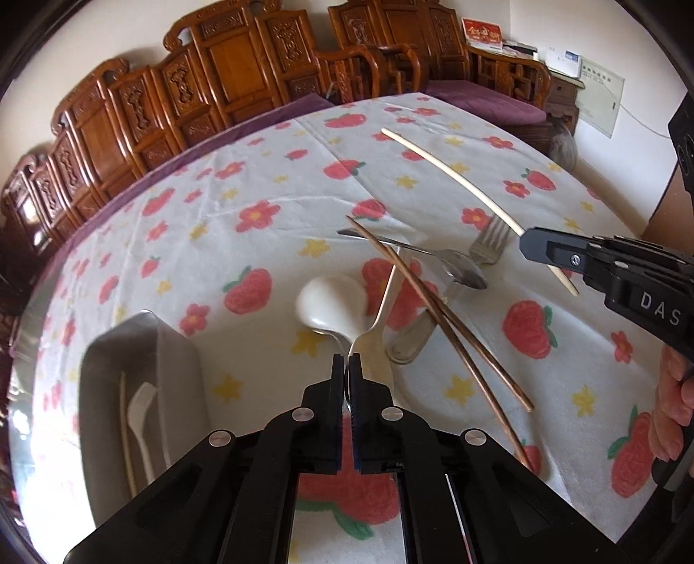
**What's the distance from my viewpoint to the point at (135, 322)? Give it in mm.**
Close to 169 mm.

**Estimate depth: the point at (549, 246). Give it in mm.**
114 mm or so.

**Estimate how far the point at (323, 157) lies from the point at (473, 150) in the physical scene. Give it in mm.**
The distance is about 221 mm.

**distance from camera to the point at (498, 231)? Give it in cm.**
22.6 cm, roughly.

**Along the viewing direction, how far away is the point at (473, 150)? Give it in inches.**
The point at (473, 150) sits about 12.5 in away.

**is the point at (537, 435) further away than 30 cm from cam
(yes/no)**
no

